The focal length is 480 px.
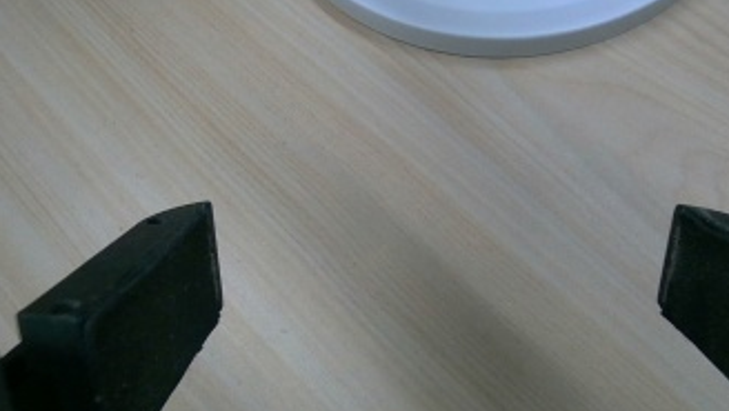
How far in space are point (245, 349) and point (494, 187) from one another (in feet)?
0.340

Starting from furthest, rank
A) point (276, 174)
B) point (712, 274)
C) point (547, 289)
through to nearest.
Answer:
point (276, 174), point (547, 289), point (712, 274)

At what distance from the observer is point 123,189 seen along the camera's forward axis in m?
0.194

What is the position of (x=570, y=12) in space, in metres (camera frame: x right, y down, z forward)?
(0.075, -0.071, 0.170)

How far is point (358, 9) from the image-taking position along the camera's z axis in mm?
188

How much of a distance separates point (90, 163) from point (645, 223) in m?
0.210

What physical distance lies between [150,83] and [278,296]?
0.346 ft

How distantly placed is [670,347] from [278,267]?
133 millimetres

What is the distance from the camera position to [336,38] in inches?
7.66

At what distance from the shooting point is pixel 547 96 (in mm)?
175

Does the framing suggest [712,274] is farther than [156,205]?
No

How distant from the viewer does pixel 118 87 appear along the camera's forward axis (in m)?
0.206

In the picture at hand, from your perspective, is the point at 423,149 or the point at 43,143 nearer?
the point at 423,149

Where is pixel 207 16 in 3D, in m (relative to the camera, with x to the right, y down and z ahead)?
(-0.066, -0.080, 0.207)

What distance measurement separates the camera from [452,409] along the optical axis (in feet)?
0.510

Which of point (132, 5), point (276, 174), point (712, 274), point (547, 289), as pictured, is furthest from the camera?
point (132, 5)

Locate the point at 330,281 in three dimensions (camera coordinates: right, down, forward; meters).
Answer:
(-0.012, 0.026, 0.172)

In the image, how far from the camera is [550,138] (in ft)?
0.562

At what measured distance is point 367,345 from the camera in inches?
6.48

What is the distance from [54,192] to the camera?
0.198 meters

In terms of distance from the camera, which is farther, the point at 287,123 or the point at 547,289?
the point at 287,123

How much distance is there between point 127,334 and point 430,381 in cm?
11.2

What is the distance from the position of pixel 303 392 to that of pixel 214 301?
0.084 metres
